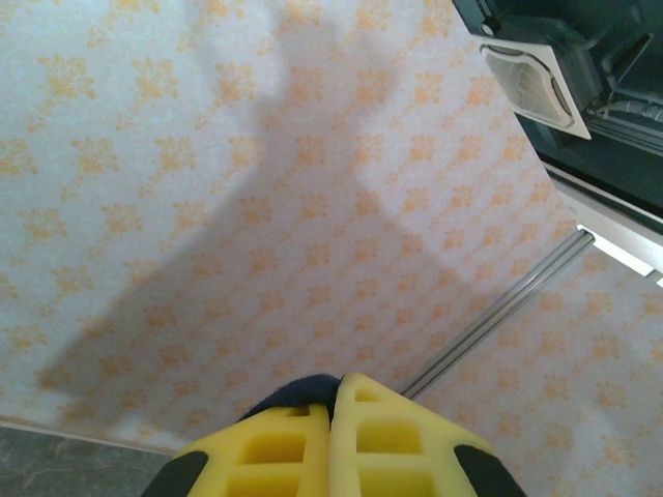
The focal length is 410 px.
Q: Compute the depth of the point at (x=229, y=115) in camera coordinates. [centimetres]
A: 53.6 cm.
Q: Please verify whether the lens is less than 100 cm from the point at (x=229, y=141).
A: Yes.
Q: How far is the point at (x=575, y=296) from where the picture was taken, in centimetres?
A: 86.5 cm.
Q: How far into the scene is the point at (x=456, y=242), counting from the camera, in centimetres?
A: 80.7 cm.
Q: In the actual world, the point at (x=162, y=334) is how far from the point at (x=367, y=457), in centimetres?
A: 70.2 cm.
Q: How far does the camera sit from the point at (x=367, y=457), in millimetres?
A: 60 mm.
